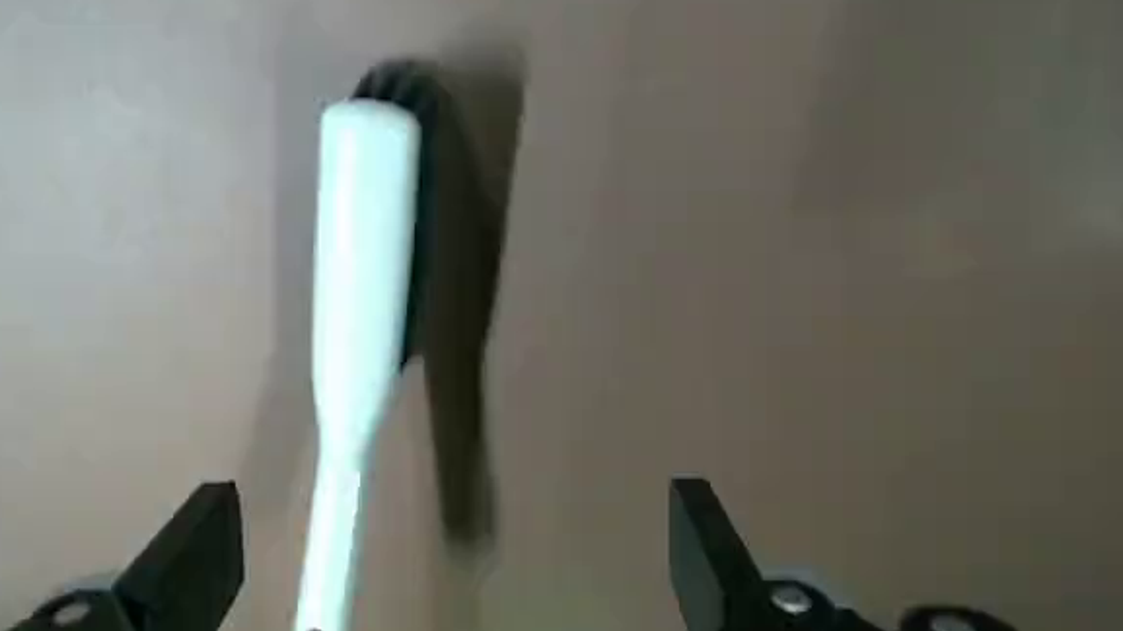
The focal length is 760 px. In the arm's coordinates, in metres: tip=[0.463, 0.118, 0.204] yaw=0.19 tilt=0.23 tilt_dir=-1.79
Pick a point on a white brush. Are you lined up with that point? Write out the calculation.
White brush: at (368, 139)
Going straight down, the gripper lands at: (526, 203)
Offset right in the image ≈ -0.055 m
Offset up in the image ≈ 0.041 m
Image right, in the arm's axes = (cos(yaw), sin(yaw)) = (cos(0.19), sin(0.19)) = (0.982, 0.189)
Image up, in the arm's axes = (-sin(yaw), cos(yaw)) = (-0.189, 0.982)
Move = offset right × image right + offset up × image up = -0.055 × (0.982, 0.189) + 0.041 × (-0.189, 0.982) = (-0.062, 0.030) m
Goal = tip + move = (0.463, 0.118) + (-0.062, 0.030) = (0.401, 0.148) m
Length of the move = √((-0.062)² + 0.030²) = 0.069 m
Lined up (within 0.02 m)? 0.069 ≥ 0.02, so no
